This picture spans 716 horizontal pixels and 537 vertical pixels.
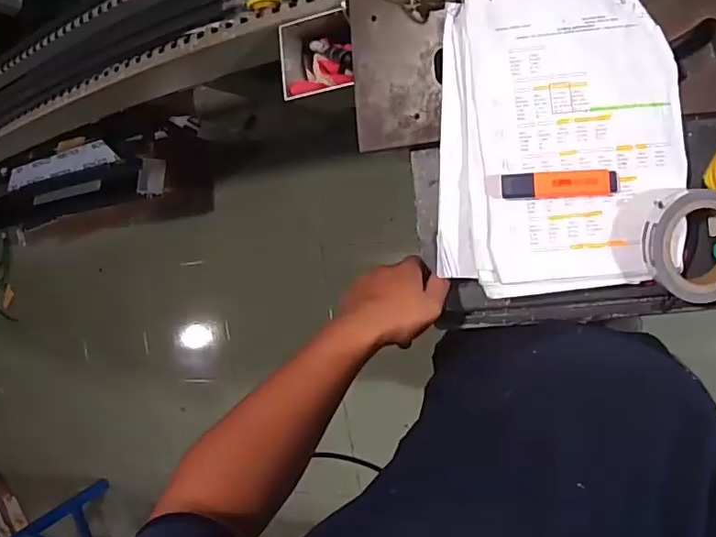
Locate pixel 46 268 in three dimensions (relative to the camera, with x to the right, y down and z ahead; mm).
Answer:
(-1435, 8, 2294)

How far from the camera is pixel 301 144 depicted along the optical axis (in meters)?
1.64

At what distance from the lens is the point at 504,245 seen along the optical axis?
547 mm

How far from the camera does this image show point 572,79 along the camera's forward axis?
1.671 ft

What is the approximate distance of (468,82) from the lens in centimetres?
55.2

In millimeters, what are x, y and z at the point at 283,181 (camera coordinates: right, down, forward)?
(-230, -262, 1703)

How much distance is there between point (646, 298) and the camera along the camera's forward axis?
0.55 meters

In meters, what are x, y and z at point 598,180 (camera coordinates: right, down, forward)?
(0.230, -0.085, 0.506)

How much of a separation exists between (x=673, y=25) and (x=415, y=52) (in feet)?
0.92

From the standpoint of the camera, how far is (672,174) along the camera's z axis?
49.0 cm

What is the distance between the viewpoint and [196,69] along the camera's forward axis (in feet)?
2.61

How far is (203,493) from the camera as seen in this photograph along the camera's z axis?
1.308 ft

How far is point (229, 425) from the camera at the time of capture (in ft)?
1.45
